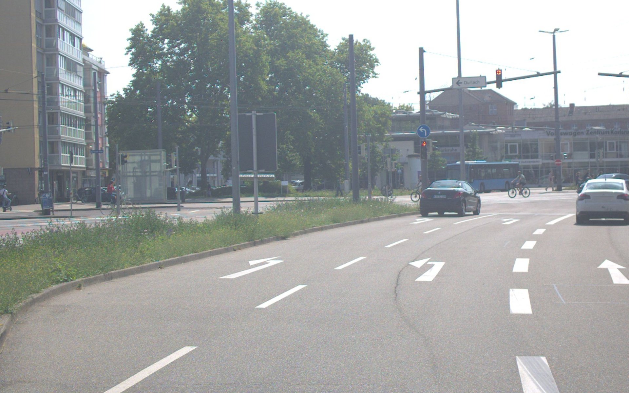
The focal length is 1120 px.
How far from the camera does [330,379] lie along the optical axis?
863cm

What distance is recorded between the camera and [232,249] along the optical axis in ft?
75.5

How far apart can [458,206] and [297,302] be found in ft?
96.0

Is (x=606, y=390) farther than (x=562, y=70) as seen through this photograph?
No

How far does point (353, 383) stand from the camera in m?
8.35

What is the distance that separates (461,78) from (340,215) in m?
16.8

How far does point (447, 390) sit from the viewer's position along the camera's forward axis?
8248 millimetres

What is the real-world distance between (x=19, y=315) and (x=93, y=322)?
0.78 metres

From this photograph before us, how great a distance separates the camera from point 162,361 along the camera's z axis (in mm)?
9460

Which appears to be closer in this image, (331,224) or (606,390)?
(606,390)

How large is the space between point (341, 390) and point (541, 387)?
4.89 ft

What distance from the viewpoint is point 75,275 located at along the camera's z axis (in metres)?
15.4

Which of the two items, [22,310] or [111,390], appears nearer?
[111,390]

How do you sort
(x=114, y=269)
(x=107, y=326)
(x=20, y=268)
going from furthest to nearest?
(x=114, y=269), (x=20, y=268), (x=107, y=326)

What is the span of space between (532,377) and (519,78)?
41793 mm

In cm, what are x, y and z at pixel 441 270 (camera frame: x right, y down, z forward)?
(216, 130, 1886)

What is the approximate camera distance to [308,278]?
17.4 m

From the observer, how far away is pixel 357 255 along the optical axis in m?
22.3

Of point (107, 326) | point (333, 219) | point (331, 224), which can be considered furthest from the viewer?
point (333, 219)

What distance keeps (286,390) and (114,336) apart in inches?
132

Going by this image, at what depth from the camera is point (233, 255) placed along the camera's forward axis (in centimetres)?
2231

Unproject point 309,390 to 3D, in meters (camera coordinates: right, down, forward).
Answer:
(-0.02, 1.43, 8.17)

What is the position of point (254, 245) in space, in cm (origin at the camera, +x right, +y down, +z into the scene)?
(-128, 114, 2453)
